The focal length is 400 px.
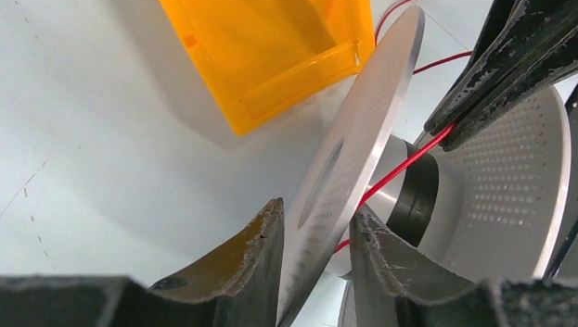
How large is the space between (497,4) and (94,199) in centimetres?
28.3

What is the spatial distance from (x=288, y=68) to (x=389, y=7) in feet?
0.341

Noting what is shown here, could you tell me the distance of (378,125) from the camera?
12.5 centimetres

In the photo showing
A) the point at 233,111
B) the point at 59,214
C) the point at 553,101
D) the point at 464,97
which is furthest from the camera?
the point at 59,214

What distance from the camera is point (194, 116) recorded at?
0.312 m

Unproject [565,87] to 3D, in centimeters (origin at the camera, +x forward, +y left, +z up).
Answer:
(33.8, -25.0, 6.9)

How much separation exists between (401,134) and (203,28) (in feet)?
0.586

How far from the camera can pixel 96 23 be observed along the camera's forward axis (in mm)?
313

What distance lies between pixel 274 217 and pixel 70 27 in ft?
0.903

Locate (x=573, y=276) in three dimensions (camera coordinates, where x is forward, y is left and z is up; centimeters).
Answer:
(31.9, -24.1, -9.6)

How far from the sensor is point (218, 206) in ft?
1.006

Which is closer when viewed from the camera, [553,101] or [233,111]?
[553,101]

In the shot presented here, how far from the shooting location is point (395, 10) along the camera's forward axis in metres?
0.332

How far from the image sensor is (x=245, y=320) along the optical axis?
70 millimetres

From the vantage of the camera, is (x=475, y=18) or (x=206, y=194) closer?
(x=206, y=194)

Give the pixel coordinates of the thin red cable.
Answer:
(398, 170)

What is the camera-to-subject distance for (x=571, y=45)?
9.8 centimetres

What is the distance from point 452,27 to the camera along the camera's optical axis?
335 millimetres
